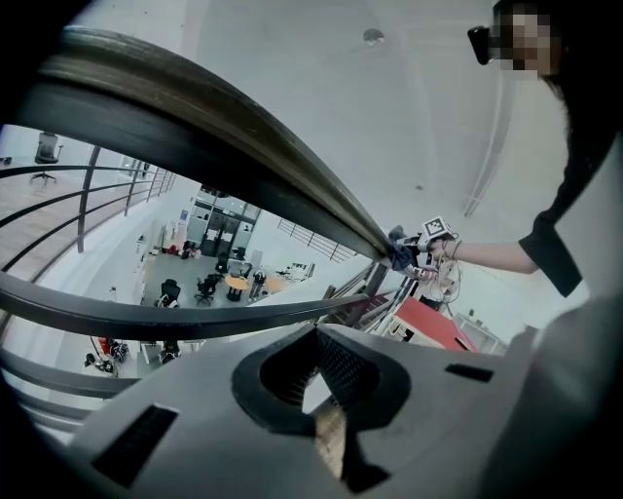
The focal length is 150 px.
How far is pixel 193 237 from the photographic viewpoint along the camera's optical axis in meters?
6.147

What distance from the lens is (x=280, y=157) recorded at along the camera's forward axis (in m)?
0.122

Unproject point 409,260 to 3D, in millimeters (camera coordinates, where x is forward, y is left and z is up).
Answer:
(466, -336, -37)

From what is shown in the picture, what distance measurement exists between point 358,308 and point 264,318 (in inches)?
22.02

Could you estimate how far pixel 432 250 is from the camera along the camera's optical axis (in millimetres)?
390

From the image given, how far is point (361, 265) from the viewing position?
4.520 metres

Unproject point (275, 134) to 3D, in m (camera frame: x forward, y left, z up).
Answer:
(0.108, 0.033, 0.101)

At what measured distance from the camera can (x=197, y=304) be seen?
3932mm

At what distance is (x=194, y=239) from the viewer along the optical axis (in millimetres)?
6212

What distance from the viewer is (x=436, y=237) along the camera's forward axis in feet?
1.220

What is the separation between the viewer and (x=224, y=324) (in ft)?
0.571

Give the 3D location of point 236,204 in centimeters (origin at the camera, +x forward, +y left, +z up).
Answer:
(721.9, 420.3, 248.1)

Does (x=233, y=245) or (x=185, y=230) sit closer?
(x=185, y=230)

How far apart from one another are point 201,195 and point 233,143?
823.9cm

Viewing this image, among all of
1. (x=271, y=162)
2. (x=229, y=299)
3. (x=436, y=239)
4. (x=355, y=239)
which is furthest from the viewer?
(x=229, y=299)

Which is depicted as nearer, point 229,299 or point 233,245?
point 229,299

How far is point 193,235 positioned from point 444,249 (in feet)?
28.383

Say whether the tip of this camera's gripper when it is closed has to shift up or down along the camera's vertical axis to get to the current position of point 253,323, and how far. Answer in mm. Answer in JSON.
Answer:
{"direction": "down", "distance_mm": 64}

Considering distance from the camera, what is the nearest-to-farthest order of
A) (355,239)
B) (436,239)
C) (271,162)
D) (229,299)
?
1. (271,162)
2. (355,239)
3. (436,239)
4. (229,299)

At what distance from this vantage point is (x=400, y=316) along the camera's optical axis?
663 millimetres

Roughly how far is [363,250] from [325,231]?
0.173m

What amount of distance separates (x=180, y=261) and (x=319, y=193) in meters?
8.006

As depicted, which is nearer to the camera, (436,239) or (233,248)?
(436,239)

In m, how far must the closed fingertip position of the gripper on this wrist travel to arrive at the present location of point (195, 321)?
0.168

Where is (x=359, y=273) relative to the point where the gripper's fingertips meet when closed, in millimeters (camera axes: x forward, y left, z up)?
(4490, -1464, -699)

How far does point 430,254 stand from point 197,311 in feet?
1.911

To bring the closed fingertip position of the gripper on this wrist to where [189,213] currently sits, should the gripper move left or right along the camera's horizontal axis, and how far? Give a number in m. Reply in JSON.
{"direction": "left", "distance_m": 5.813}
